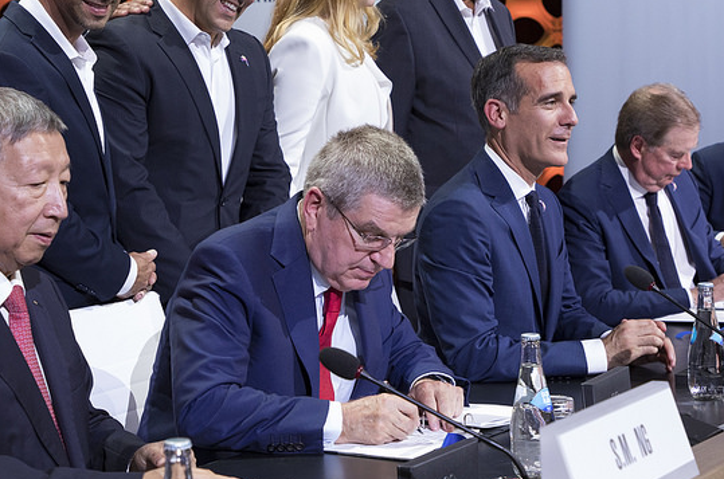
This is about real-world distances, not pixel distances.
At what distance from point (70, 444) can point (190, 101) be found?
4.34 ft

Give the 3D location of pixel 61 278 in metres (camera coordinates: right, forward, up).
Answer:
(-0.66, 2.76, -0.09)

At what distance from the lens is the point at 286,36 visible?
3484mm

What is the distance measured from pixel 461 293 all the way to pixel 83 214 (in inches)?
33.8

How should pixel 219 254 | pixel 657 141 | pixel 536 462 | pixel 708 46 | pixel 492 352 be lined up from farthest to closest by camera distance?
1. pixel 708 46
2. pixel 657 141
3. pixel 492 352
4. pixel 219 254
5. pixel 536 462

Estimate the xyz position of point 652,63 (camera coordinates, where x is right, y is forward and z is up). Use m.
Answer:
(1.23, 5.35, 0.75)

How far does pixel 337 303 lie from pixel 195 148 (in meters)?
0.84

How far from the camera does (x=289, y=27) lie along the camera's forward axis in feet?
11.5

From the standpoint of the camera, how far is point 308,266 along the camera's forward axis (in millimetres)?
2336

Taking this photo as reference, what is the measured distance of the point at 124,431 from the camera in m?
2.08

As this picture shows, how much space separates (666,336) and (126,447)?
4.36ft

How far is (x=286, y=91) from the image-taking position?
3.54m

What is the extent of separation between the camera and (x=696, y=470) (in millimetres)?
1530

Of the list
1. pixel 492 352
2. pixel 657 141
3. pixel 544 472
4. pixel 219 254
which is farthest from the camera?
pixel 657 141

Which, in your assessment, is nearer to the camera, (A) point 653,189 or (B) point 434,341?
(B) point 434,341

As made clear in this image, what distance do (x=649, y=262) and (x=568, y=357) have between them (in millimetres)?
1076

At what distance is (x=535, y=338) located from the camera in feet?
6.50

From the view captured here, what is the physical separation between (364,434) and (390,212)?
0.43 metres

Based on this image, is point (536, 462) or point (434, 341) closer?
point (536, 462)

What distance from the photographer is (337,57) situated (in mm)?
3499

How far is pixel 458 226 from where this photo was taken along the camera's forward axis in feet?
9.33

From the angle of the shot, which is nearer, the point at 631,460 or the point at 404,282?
the point at 631,460

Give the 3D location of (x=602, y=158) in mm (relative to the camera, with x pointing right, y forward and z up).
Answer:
(713, 3738, 239)
